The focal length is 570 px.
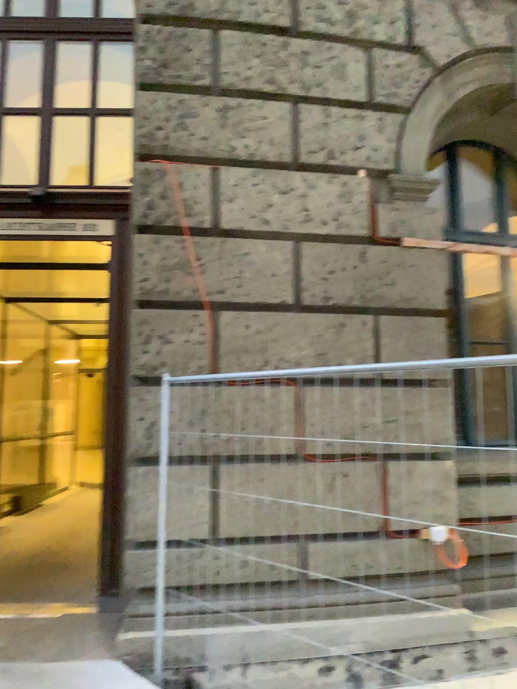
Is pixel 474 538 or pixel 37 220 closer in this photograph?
pixel 474 538

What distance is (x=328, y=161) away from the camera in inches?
162

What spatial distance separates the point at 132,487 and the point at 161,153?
243cm

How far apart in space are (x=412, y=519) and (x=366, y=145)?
2676 millimetres

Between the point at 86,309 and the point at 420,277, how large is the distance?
8.67 ft

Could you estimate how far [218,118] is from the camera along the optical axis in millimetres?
4016

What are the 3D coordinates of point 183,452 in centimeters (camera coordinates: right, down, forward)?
(-48, 74, 368)

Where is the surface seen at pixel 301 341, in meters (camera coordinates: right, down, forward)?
(0.30, 0.03, 3.89)

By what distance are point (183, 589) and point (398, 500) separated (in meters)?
1.51

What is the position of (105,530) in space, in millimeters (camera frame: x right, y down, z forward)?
(-1057, 1340, 3973)

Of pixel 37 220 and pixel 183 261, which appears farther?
pixel 37 220

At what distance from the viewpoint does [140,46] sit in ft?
13.1

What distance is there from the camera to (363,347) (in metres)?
3.96

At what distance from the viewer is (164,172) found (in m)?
3.89

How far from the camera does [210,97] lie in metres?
4.03

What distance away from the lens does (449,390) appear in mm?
3922

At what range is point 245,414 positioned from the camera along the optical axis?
3.73m

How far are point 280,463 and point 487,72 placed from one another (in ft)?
11.3

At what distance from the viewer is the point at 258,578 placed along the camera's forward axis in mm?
3580

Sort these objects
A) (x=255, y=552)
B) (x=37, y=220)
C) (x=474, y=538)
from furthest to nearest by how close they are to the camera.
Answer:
(x=37, y=220) → (x=474, y=538) → (x=255, y=552)

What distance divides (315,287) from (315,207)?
58cm

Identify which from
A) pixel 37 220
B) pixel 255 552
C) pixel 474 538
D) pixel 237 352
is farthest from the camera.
pixel 37 220

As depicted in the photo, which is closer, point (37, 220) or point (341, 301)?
point (341, 301)
